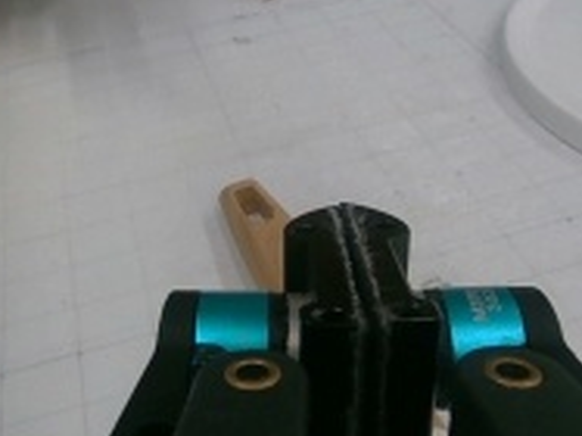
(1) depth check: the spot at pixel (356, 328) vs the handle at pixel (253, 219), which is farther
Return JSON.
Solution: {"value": "handle at pixel (253, 219)"}
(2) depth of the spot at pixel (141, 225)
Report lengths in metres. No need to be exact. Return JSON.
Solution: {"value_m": 0.24}
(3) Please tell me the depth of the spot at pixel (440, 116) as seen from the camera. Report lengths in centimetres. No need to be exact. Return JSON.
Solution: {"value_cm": 28}
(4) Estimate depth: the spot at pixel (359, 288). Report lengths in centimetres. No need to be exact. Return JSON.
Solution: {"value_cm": 9}
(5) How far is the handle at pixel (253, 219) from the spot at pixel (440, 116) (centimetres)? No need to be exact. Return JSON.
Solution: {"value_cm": 10}
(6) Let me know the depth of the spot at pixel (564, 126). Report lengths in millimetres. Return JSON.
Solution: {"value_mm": 263}
